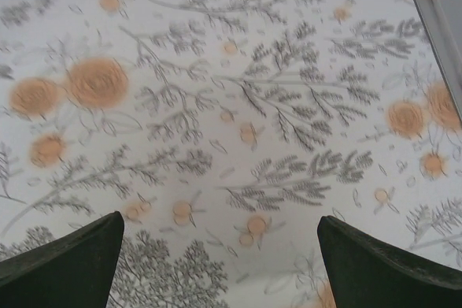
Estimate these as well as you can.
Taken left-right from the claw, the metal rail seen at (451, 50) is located 193 mm to the right.
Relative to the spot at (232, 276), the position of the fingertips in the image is higher.
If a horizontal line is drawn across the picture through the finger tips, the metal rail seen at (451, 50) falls above it.
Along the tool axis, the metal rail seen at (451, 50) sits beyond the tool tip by 172 mm.
